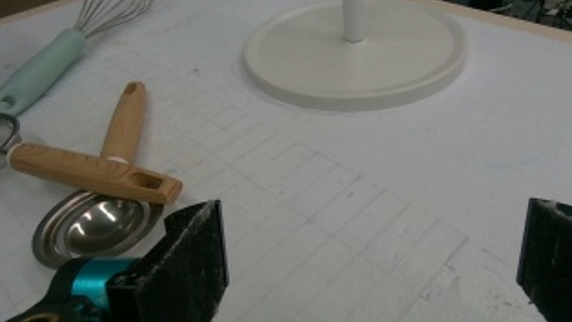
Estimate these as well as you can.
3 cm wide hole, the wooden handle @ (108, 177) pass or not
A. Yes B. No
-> A. Yes
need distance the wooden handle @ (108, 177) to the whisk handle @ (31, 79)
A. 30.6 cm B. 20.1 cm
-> B. 20.1 cm
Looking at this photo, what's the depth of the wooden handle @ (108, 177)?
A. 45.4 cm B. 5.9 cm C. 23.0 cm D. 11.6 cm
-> C. 23.0 cm
